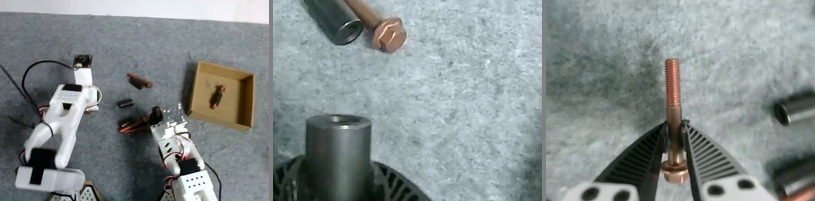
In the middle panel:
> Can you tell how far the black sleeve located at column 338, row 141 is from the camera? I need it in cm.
~11.3 centimetres.
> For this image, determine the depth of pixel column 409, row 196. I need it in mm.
~111 millimetres.
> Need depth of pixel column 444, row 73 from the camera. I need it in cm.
~21.6 centimetres.
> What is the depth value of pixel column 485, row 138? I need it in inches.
~7.8 inches.
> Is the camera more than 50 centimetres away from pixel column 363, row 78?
No.
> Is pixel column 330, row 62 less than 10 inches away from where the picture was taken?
Yes.
